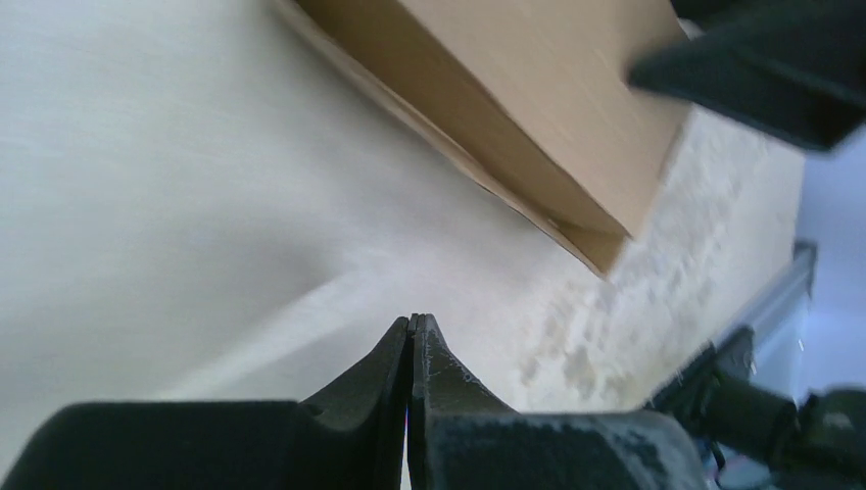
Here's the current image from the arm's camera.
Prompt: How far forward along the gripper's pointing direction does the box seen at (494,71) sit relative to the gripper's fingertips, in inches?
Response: 2.1 inches

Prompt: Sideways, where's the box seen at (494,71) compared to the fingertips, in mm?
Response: right by 26 millimeters

